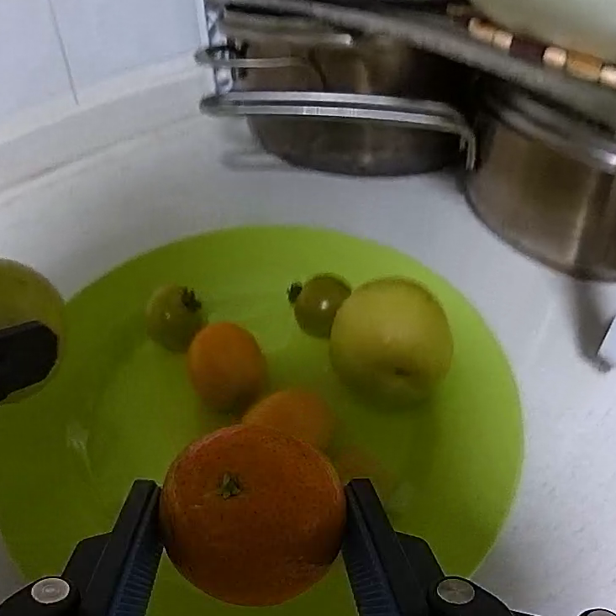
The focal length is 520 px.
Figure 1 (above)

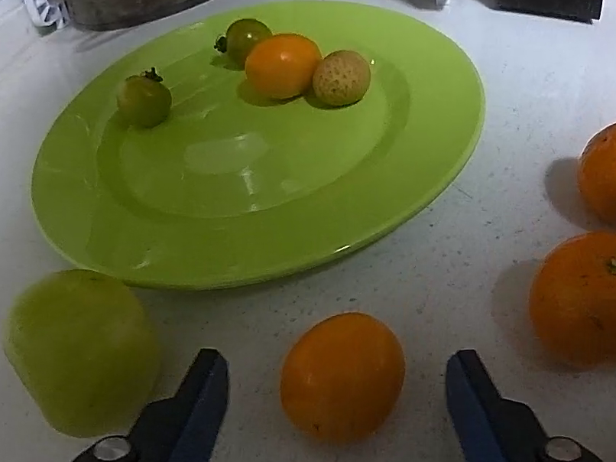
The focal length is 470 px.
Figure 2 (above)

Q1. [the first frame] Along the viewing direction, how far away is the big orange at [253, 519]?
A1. roughly 95 mm

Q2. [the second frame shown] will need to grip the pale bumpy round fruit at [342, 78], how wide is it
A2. roughly 27 mm

